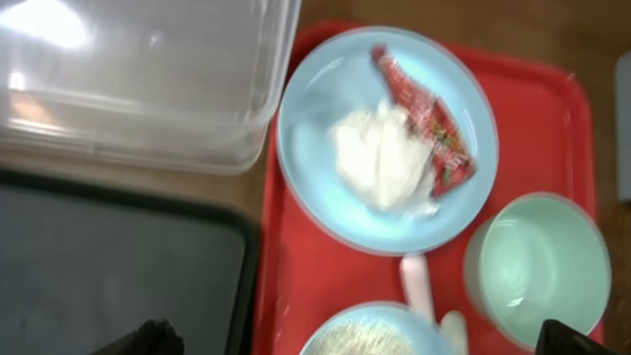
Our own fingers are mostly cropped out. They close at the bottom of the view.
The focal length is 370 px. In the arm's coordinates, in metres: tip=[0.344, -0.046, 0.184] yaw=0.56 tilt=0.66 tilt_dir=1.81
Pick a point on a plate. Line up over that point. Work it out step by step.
Plate: pixel (337, 85)
Spot straight below the gripper: (294, 293)
Error right in the picture ≈ 0.026 m
Error up in the picture ≈ 0.166 m
Picture right, in the arm's axes = (cos(yaw), sin(yaw)) = (cos(0.56), sin(0.56)) = (0.847, 0.531)
Picture up, in the arm's axes = (-sin(yaw), cos(yaw)) = (-0.531, 0.847)
Move = error right · picture right + error up · picture up = 0.026 · (0.847, 0.531) + 0.166 · (-0.531, 0.847) = (-0.066, 0.154) m
Target = tip + move = (0.344, -0.046) + (-0.066, 0.154) = (0.278, 0.108) m
Length of the move = √((-0.066)² + 0.154²) = 0.168 m
Lined up before the move (within 0.02 m)? 0.168 ≥ 0.02, so no
